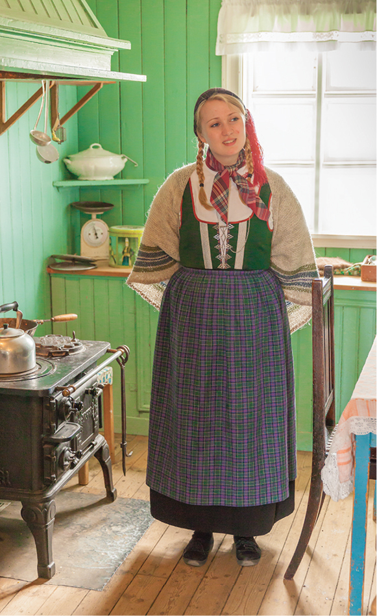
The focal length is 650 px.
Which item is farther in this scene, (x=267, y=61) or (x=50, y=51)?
(x=267, y=61)

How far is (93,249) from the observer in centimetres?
350

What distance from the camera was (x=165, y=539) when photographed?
245 centimetres

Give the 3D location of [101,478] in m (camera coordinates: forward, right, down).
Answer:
(2.95, -0.40, 0.78)

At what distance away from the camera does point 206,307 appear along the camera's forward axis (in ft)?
6.93

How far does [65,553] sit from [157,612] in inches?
18.6

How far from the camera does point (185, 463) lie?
2176 millimetres

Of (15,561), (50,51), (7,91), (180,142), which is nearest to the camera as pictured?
(50,51)

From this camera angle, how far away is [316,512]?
7.09ft

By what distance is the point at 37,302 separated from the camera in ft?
10.8

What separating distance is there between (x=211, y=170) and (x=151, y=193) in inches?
53.6

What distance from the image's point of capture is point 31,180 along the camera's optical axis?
311 cm

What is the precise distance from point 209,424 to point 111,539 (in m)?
0.67

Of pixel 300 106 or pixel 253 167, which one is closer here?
pixel 253 167

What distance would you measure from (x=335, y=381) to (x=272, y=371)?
44.0 inches

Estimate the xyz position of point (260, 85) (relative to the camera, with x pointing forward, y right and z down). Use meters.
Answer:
(3.33, 0.37, -1.15)

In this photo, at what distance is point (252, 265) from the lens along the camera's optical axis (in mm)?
2131

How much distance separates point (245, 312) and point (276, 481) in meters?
0.58

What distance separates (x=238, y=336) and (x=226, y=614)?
2.84 ft

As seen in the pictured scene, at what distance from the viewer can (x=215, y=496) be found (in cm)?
216

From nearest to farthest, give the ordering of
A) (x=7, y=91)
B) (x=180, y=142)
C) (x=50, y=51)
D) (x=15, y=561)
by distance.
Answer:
(x=50, y=51), (x=15, y=561), (x=7, y=91), (x=180, y=142)

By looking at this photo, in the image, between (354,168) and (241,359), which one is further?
(354,168)

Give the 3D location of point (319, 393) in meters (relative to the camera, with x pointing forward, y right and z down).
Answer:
(2.06, 0.42, 0.27)
